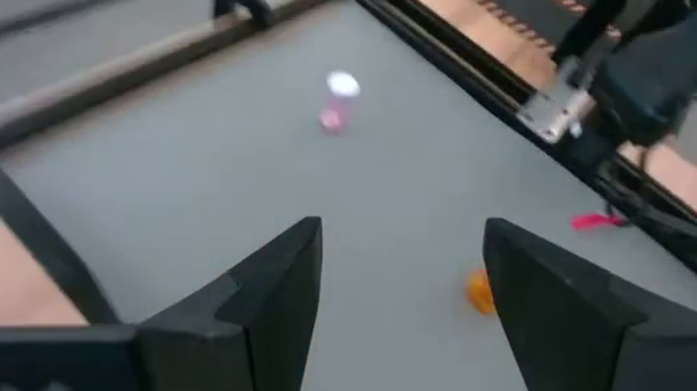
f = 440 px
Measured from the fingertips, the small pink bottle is 32.0 cm away.
